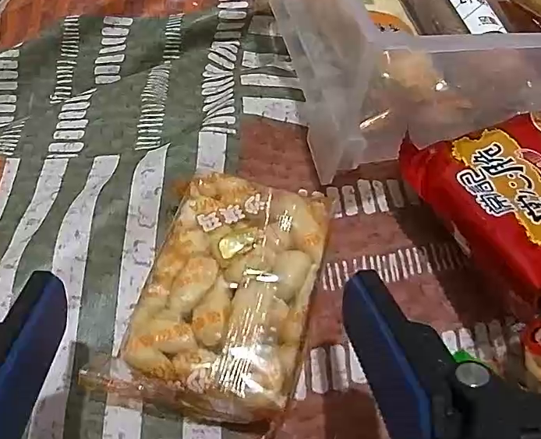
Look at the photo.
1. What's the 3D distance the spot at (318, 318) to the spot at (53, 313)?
Around 3.4 in.
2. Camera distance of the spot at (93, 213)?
Around 6.5 in.
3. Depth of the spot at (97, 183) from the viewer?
Around 7.2 in.
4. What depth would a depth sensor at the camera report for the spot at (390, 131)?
Around 6.9 in.
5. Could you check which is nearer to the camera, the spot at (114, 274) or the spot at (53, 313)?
The spot at (53, 313).
